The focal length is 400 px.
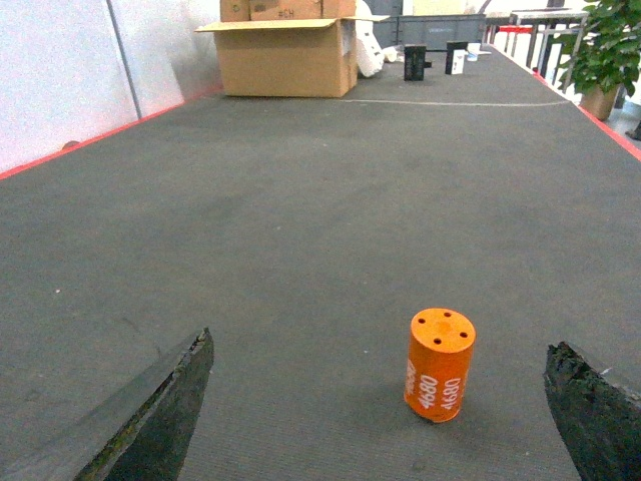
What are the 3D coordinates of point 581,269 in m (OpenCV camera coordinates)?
(0.311, 0.024, 0.480)

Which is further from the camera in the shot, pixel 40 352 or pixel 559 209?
pixel 559 209

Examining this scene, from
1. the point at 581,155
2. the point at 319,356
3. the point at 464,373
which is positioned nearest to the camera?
the point at 464,373

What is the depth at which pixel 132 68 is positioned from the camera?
122.4 cm

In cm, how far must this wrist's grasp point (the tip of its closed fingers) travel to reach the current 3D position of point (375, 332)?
30.4

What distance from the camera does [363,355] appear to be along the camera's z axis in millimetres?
370

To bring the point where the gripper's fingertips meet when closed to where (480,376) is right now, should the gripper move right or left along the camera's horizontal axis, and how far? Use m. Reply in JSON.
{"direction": "right", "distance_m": 0.124}

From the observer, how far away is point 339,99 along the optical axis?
1.38 meters

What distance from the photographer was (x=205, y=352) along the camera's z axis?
9.4 centimetres

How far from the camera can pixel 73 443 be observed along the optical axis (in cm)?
6.2

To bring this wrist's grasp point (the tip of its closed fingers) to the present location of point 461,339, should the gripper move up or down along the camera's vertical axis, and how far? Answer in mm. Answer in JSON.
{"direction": "down", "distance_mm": 40}

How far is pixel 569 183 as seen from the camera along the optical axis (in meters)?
0.71

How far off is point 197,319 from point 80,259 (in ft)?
0.78

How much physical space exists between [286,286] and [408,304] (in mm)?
142

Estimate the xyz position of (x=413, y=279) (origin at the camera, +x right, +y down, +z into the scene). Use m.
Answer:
(0.102, 0.035, 0.472)

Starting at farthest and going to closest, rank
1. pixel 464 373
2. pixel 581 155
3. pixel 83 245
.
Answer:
pixel 581 155
pixel 83 245
pixel 464 373

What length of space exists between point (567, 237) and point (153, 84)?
1.31 meters

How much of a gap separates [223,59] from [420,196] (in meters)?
1.09

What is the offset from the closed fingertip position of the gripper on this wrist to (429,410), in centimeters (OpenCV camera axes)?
(6.9, 10.1, 20.0)

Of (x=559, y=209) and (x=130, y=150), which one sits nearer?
(x=559, y=209)

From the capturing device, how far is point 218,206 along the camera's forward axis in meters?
0.67

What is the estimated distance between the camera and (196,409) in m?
0.09

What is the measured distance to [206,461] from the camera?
28.7cm

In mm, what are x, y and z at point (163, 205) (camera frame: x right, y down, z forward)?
(-282, -75, 680)

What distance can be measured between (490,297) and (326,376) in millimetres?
211

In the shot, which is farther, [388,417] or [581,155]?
[581,155]

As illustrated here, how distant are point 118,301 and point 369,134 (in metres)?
0.74
